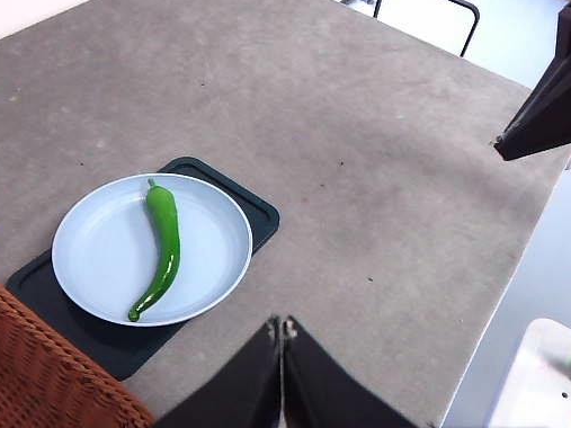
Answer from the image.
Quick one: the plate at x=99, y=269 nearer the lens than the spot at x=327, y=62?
yes
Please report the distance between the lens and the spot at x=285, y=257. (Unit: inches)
Seen from the camera, the spot at x=285, y=257 lies at a depth of 22.6 in.
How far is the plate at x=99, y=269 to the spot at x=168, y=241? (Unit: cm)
A straight line from the plate at x=99, y=269 to the spot at x=168, y=241 would be 7.5 cm long.
